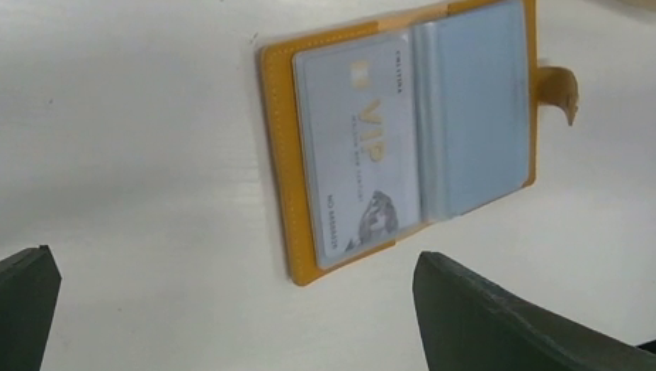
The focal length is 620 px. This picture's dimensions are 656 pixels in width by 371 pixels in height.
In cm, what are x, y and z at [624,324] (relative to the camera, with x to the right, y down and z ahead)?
(20.9, 10.0, 46.1)

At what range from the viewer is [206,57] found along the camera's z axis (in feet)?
0.732

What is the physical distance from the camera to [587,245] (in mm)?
407

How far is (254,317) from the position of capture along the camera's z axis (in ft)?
0.862

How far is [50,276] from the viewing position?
137 millimetres

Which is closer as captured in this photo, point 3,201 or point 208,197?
point 3,201

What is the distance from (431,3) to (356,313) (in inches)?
5.81

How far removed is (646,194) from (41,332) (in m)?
0.412

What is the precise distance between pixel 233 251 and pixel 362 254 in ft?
0.208

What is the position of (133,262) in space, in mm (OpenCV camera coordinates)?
(-73, 29, 223)

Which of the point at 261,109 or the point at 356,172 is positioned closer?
the point at 261,109

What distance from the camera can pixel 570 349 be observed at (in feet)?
0.292

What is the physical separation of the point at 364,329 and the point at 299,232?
0.248 ft

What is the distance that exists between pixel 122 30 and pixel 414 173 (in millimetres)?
145

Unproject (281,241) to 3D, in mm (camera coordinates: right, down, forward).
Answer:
(-21, 24, 262)

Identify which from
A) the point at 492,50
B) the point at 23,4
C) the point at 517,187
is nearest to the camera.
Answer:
the point at 23,4

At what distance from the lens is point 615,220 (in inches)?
16.52

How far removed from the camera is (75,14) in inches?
7.57

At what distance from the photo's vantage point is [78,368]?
219mm

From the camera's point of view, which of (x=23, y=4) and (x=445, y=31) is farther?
(x=445, y=31)

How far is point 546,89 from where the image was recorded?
1.077 feet

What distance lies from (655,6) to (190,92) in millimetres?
267

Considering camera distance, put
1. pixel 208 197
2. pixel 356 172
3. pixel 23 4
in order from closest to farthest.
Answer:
pixel 23 4
pixel 208 197
pixel 356 172
